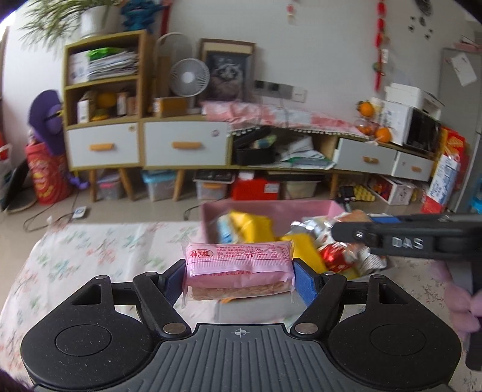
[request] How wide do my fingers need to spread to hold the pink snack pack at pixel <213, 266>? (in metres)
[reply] The span of the pink snack pack at pixel <213, 266> from edge to edge is 0.033 m.
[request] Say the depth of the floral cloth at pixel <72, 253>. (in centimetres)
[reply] The distance from the camera to the floral cloth at pixel <72, 253> is 27.4 cm.
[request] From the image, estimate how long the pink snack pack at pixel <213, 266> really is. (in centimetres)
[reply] The physical length of the pink snack pack at pixel <213, 266> comes to roughly 6.4 cm.
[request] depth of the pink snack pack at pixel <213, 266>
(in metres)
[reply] In camera coordinates, the pink snack pack at pixel <213, 266> has a depth of 0.127 m.
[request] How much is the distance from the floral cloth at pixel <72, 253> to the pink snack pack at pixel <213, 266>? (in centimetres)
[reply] The floral cloth at pixel <72, 253> and the pink snack pack at pixel <213, 266> are 29.0 cm apart.
